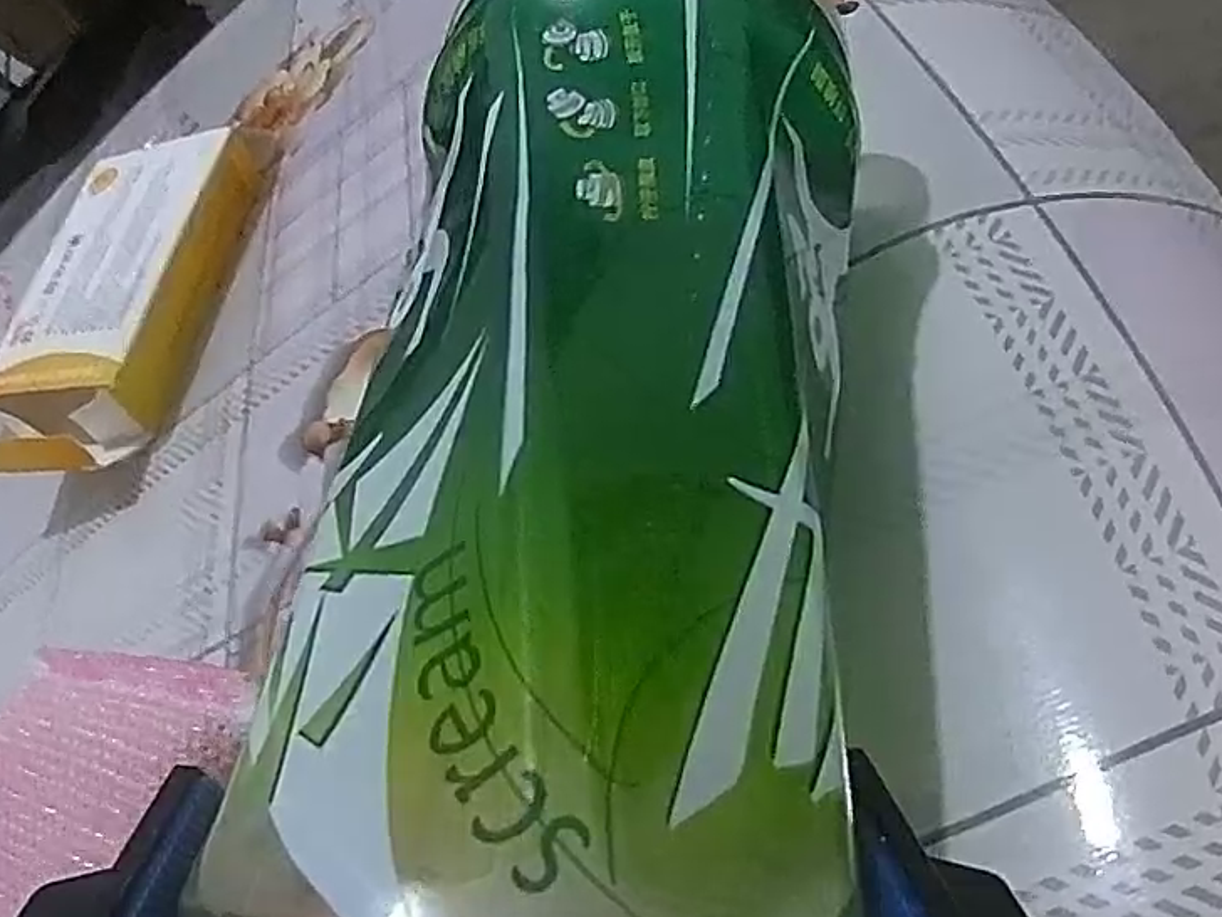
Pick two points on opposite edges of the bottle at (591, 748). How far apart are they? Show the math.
Actual size ≈ 5.8 cm
Edges: (247, 748), (841, 748)
Size in pixels = 841 − 247 = 594 px
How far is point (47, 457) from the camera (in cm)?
30.5
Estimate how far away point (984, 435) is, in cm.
14.0
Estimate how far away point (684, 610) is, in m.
0.093
